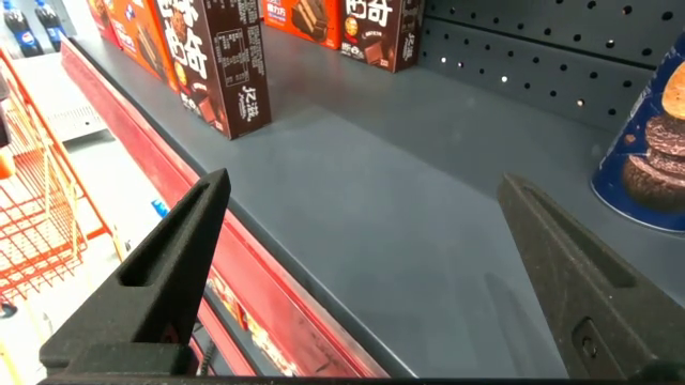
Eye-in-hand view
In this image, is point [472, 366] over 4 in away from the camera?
Yep.
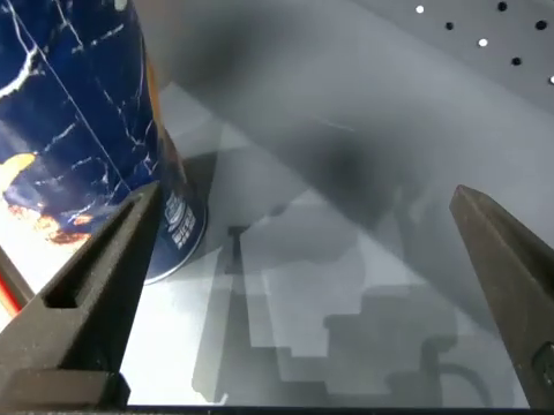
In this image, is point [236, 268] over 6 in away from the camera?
Yep.
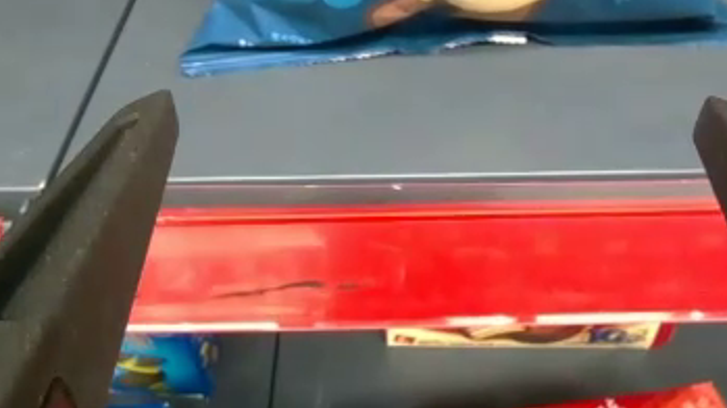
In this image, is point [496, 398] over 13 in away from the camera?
Yep.
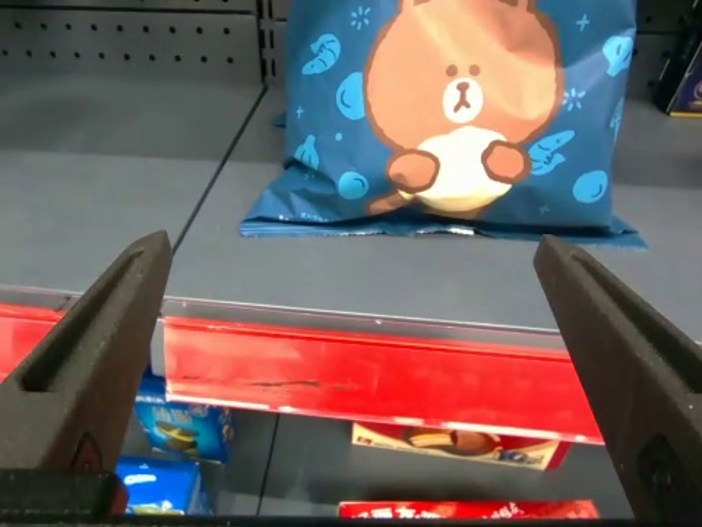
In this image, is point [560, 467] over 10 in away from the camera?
Yep.
